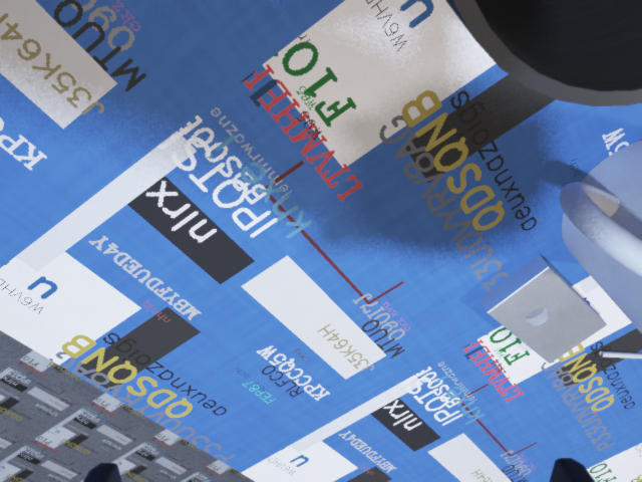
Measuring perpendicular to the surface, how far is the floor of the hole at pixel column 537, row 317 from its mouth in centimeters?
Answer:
0.6 cm
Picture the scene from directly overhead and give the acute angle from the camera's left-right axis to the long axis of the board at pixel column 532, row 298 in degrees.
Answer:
45 degrees
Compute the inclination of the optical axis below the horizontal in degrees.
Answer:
53 degrees
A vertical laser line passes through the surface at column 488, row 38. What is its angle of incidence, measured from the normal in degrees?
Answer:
0 degrees
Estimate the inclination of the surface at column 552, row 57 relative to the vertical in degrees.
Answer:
8 degrees
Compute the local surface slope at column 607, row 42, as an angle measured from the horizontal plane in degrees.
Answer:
83 degrees
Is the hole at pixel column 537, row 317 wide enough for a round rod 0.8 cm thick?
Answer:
yes
